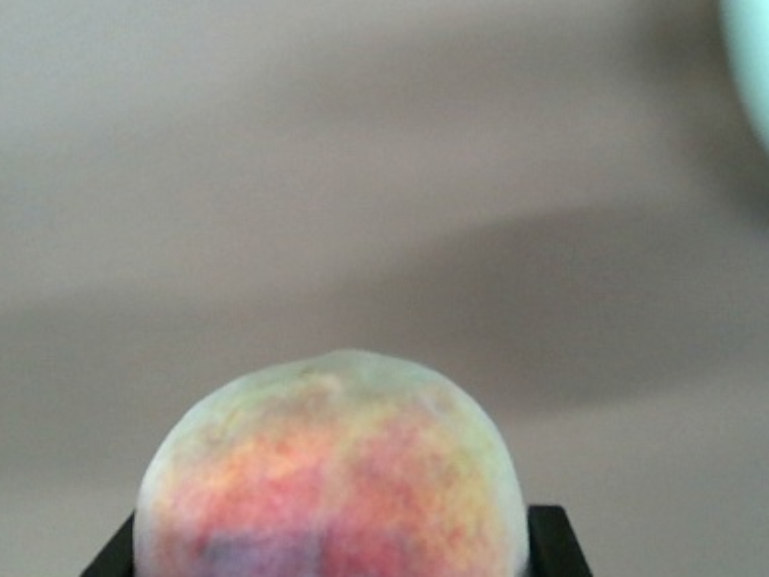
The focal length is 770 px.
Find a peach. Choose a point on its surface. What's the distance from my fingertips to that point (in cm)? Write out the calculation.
Where the fingertips would meet: at (358, 534), depth ≈ 16.4 cm
Peach: at (335, 494), depth ≈ 11.2 cm
Ahead = object depth - fingertip depth = 11.2 - 16.4 = -5.2 cm
Right of the fingertips ≈ 0.0 cm
Down from the fingertips ≈ -2.5 cm
Distance = √(ahead² + right² + down²) = √((-5.2)² + 0.0² + (-2.5)²) = 5.8 cm
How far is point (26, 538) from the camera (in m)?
0.307
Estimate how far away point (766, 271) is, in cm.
28.1
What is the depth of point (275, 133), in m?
0.254
